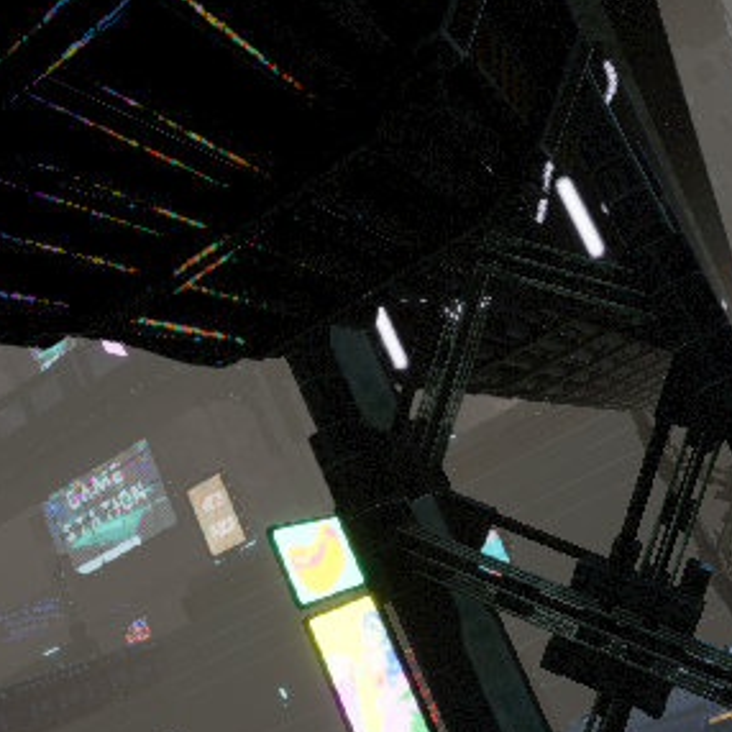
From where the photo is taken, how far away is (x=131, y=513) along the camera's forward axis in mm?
55997

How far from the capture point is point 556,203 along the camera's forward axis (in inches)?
283

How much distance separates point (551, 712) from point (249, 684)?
14608 millimetres

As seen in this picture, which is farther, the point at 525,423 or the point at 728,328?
the point at 525,423

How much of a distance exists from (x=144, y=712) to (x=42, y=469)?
1426 cm

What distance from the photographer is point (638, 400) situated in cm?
1598

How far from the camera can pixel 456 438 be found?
116ft

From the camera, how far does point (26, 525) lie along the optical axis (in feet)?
220

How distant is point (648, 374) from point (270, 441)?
31.5m

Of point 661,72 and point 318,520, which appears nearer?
point 318,520

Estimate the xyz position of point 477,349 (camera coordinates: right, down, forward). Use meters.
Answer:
(0.98, -0.12, 6.81)

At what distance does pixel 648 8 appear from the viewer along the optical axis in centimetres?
702

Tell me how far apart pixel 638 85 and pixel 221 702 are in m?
37.5

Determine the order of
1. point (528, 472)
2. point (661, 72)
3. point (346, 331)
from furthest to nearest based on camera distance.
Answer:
point (528, 472) > point (661, 72) > point (346, 331)

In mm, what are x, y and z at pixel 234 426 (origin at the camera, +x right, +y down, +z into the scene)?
(-7581, 3917, 53030)

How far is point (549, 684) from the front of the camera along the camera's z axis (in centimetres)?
3166

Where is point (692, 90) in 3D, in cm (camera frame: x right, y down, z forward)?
(1668, -1389, 4001)

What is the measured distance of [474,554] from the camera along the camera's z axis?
5507 millimetres

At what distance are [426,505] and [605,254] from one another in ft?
8.45

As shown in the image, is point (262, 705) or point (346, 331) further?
point (262, 705)

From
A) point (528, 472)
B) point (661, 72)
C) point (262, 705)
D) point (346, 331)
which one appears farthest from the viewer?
point (262, 705)

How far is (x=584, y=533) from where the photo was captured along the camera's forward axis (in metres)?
31.5

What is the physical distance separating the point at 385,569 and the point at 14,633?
228ft
